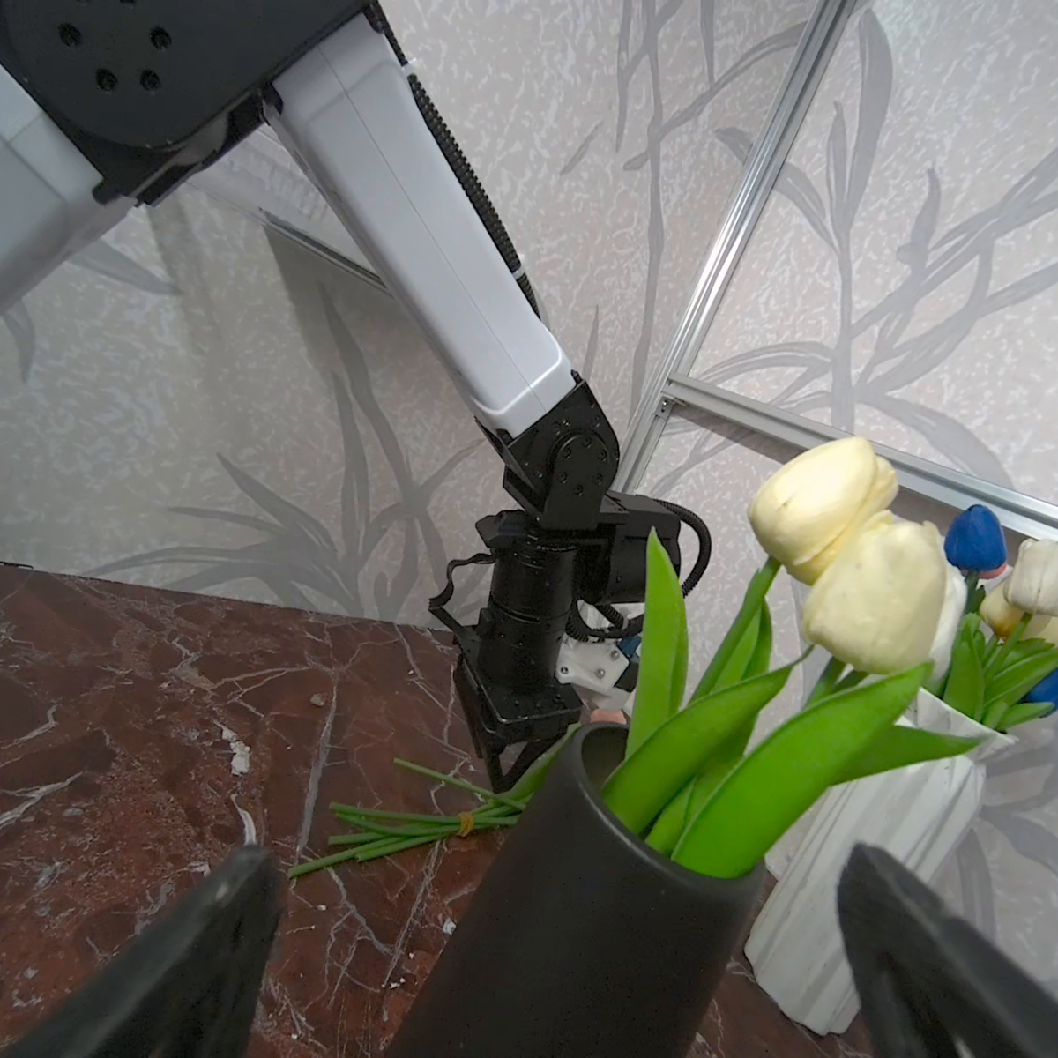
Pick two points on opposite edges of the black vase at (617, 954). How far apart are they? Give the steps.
Actual size ≈ 7.6 cm
Edge pixels: (483, 879), (707, 1005)
Apparent size = √((707 - 483)² + (1005 - 879)²) = 257 px
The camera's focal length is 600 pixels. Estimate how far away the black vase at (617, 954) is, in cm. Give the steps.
Distance from the camera = focal length × actual size / apparent size = 600 × 7.6 / 257 = 17.7 cm
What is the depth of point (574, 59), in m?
0.656
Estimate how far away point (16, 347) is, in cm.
51.8
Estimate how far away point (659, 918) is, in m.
0.164
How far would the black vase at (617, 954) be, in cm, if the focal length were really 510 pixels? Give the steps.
Distance from the camera = focal length × actual size / apparent size = 510 × 7.6 / 257 = 15.1 cm
